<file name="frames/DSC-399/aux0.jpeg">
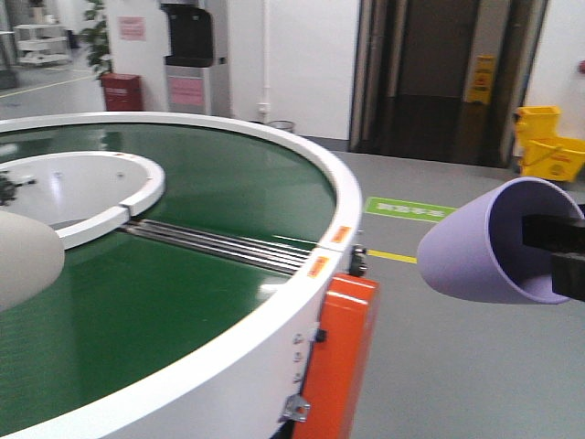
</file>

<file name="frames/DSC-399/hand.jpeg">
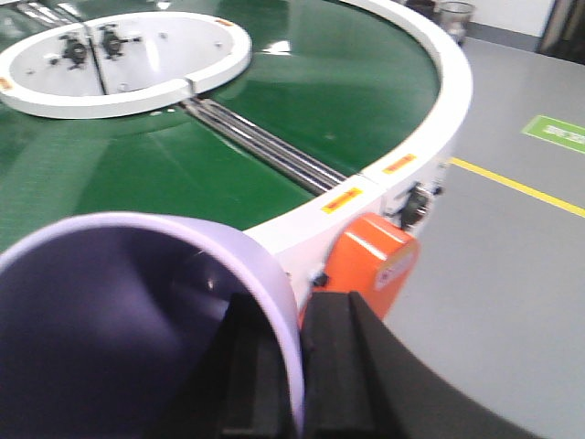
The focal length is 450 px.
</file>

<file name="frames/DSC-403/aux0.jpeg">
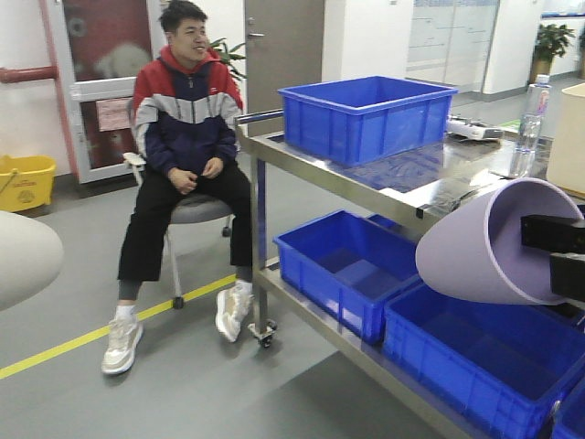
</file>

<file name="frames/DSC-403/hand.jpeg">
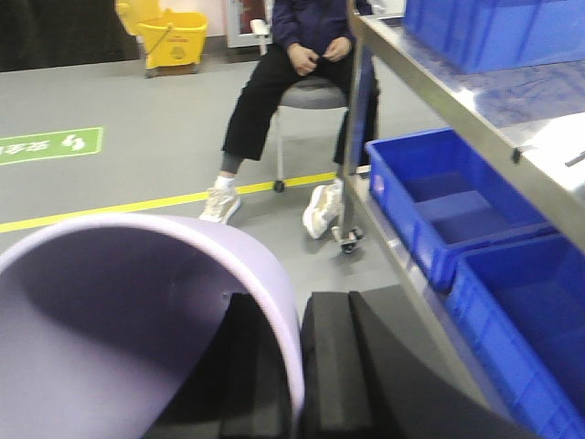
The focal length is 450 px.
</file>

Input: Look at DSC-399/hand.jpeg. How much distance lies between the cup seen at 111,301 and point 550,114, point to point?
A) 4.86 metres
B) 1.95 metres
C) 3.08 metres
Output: C) 3.08 metres
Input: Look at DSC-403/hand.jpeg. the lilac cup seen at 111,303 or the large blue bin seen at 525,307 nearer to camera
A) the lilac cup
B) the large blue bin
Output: A) the lilac cup
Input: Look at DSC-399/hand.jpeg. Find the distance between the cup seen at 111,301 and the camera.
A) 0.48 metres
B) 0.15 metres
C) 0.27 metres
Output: B) 0.15 metres
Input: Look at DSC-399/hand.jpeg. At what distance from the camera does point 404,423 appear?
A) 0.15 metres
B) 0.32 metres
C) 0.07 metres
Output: C) 0.07 metres
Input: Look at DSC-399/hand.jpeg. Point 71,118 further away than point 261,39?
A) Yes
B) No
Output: B) No
